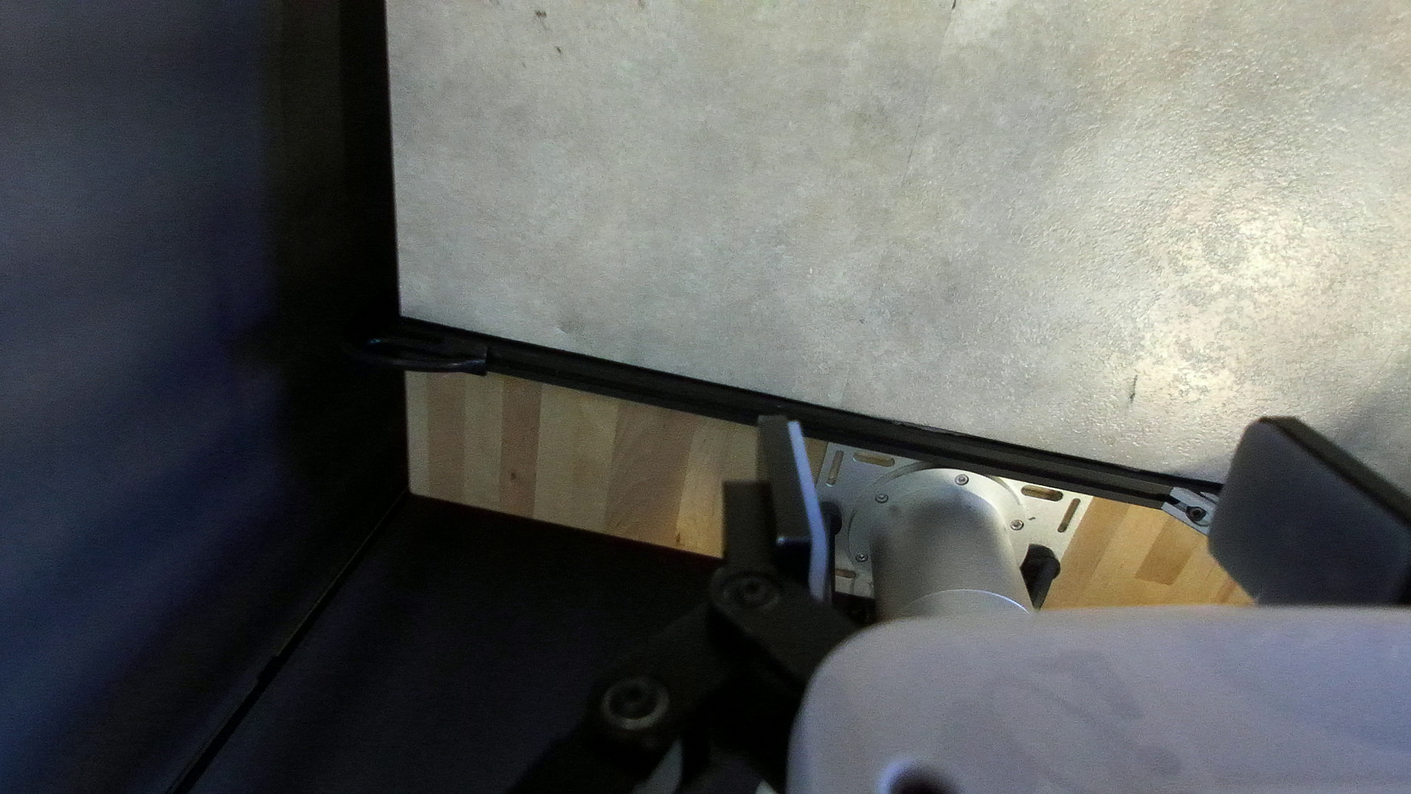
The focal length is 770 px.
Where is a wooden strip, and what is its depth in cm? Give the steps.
Location: (575, 415)
Endpoints: (538, 452), (610, 465)
Apparent span = √((610 - 538)² + (465 - 452)²) = 73 px
True span ≈ 5.6 cm
Depth = focal length × true span / apparent span = 770 × 5.6 / 73 = 59.1 cm
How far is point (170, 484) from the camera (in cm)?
55.8
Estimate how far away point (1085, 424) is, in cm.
50.4
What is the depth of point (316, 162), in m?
0.604
